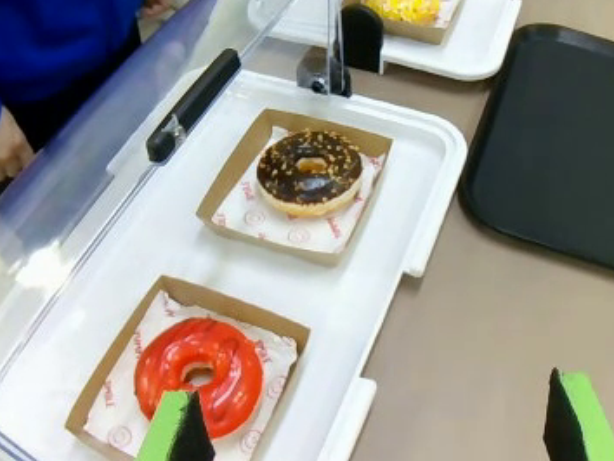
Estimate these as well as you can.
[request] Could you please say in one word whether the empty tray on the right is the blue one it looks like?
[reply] Black
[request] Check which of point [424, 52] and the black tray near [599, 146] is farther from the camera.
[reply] point [424, 52]
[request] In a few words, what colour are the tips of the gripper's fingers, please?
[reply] Bright green
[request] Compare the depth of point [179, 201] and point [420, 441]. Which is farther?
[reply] point [179, 201]
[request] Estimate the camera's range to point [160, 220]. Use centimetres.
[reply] 55.8
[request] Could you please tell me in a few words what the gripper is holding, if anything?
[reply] Nothing, it's empty
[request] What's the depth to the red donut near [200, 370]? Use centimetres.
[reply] 44.0
